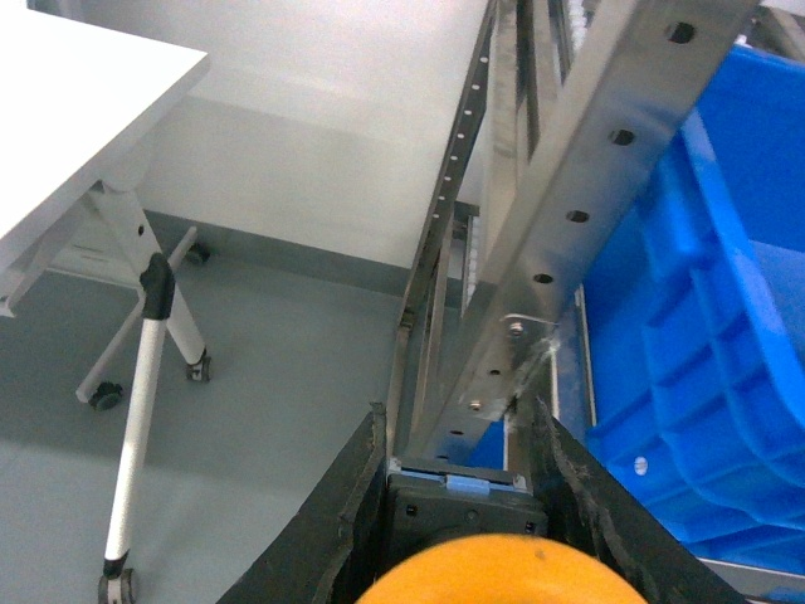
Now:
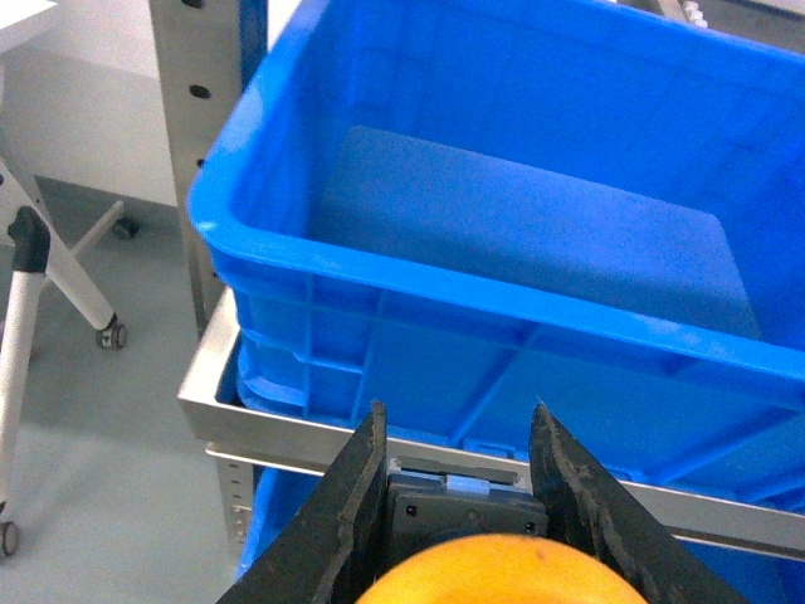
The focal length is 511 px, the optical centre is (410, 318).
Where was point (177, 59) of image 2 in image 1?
[578, 192]
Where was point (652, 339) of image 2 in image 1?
out of view
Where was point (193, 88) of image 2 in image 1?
[577, 216]
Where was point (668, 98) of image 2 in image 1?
out of view
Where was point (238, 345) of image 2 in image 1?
hidden
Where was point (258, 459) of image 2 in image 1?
hidden
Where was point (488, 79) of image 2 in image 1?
[747, 166]
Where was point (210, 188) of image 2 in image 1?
out of view
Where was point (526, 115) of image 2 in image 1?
[770, 198]
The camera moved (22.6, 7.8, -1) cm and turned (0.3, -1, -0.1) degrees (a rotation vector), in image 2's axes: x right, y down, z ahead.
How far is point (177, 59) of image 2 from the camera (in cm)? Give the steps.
Match in image 1: (578, 192)
Lens distortion: small
Without the rotation = (578, 192) rotated by (-0.3, 1, 0.1) degrees = (588, 194)
Parallax in x = 588 - 177 = 411 px
Pixels from centre = 588 - 410 = 178 px
Depth = (focal length * move right - pixels from centre * move ahead) / parallax = (511 * 22.6 - 178 * (-1)) / 411 = (11548.6 - (-178)) / 411 = 11726.6 / 411 = 28.5 cm
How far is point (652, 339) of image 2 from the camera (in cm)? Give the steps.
Match in image 1: out of view, so can't triangulate
Depth ≈ 19.3 cm
